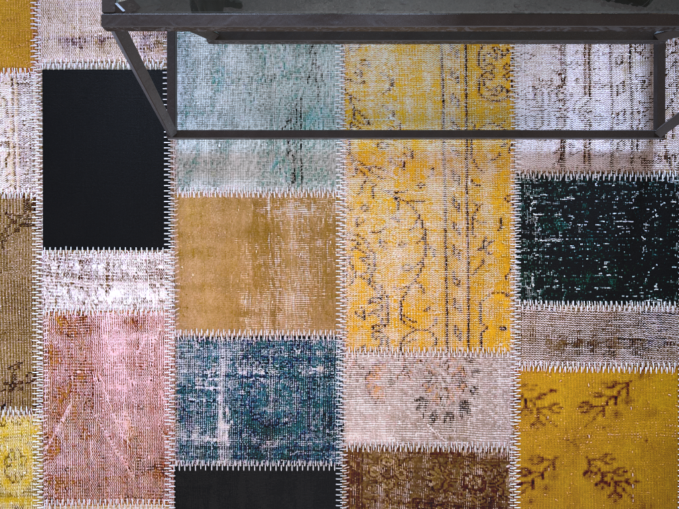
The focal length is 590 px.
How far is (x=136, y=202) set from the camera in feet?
3.34

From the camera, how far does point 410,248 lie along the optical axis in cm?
102

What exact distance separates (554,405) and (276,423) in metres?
0.48

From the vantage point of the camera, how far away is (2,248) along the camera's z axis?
1.02 metres

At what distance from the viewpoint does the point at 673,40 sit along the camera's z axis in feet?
3.34

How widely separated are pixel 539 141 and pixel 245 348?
623mm

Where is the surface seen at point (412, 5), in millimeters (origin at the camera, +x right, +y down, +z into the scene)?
(77, -266, 620)

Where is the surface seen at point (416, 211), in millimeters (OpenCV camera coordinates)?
(133, -81, 1019)

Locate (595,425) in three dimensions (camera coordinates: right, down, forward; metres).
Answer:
(0.44, 0.29, 1.02)

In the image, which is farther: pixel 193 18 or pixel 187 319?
pixel 187 319

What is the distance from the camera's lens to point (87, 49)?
1.02 meters

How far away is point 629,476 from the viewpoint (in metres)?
1.02

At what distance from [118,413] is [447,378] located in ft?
1.88

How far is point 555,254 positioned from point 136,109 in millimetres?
768

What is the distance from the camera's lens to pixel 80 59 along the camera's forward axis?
1017 millimetres

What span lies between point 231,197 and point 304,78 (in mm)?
240

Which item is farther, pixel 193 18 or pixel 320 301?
pixel 320 301

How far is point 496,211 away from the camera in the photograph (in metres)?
1.02

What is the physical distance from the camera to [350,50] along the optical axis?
3.34 ft

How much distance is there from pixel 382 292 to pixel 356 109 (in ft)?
1.05

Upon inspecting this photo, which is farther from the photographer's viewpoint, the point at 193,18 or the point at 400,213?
the point at 400,213
